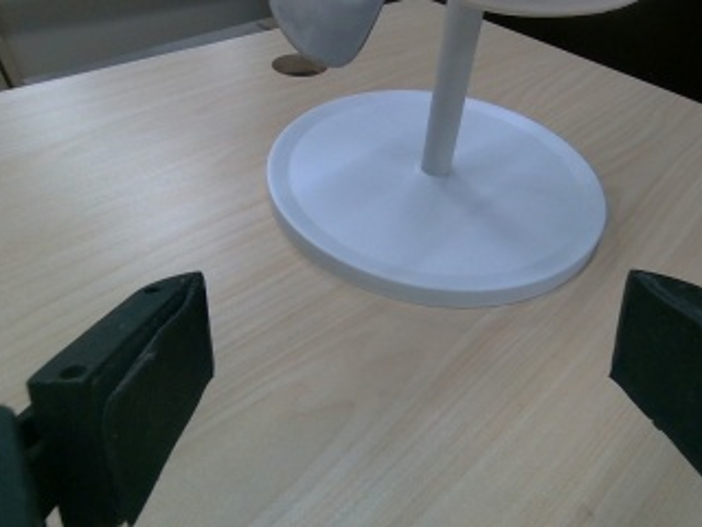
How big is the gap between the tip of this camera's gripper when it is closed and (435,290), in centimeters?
12.0

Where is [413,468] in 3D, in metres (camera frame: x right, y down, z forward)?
(0.024, 0.077, 0.179)

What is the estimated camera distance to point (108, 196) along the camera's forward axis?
285 mm

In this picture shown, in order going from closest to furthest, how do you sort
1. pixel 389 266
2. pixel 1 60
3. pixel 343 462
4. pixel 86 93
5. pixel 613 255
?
pixel 343 462 → pixel 389 266 → pixel 613 255 → pixel 86 93 → pixel 1 60

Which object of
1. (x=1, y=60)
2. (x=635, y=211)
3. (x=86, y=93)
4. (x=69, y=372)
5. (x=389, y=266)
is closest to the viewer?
(x=69, y=372)

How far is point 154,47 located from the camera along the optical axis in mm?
1413

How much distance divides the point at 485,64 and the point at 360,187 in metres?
0.249

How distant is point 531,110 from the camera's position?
386mm

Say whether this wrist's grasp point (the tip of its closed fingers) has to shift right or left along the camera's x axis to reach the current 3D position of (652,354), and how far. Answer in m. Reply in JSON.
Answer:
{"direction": "right", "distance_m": 0.040}

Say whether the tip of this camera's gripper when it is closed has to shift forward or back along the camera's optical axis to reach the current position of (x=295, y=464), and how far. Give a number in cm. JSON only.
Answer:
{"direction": "forward", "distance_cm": 6.5}

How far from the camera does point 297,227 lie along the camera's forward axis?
10.06 inches

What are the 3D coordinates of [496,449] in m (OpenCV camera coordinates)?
(0.057, 0.073, 0.185)

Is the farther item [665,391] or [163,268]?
[163,268]

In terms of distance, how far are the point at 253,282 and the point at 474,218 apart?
0.420ft

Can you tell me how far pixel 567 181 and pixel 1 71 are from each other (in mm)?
1402

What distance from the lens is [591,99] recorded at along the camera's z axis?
0.406 metres

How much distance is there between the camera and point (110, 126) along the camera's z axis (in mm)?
340

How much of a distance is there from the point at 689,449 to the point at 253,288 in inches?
7.67

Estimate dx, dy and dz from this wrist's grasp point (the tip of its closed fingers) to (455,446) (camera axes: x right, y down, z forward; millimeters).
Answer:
(28, 64, 72)

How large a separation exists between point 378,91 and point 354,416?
0.873 ft

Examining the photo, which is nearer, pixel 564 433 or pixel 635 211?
pixel 564 433

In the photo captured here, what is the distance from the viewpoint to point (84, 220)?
26.9 centimetres

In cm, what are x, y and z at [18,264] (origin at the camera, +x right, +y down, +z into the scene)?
(-16.7, 0.1, 24.4)

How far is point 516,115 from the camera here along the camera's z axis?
35.7cm

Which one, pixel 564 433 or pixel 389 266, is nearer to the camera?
pixel 564 433

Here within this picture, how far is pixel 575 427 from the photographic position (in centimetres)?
19.2
